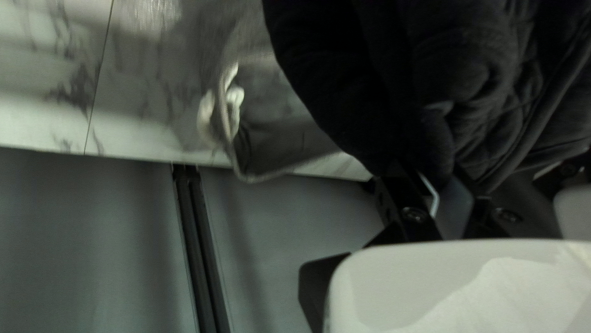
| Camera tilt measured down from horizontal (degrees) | 33 degrees |
